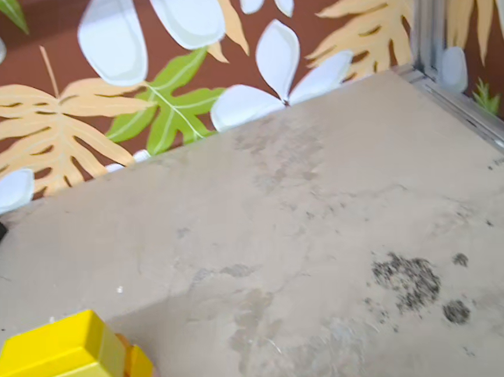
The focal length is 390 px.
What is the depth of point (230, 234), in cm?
41.5
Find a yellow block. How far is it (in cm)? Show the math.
Position in the image: (55, 348)
Edges: (43, 326), (60, 374)
Size in the image = sqrt((60 - 43)^2 + (374 - 326)^2) = 51 px
True size: about 3.0 cm
Depth = focal length * true size / size in the image = 390 * 3.0 / 51 = 22.9 cm
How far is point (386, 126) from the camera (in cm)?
48.2
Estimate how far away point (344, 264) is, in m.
0.350
